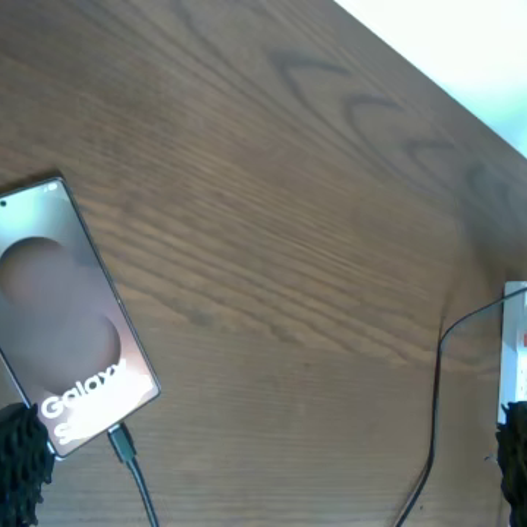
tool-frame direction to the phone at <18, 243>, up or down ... Down.
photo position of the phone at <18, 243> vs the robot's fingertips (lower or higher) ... Higher.
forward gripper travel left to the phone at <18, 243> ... 19.1 cm.
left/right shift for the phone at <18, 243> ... 15.2 cm to the left.
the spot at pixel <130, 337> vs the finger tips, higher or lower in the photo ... Higher.
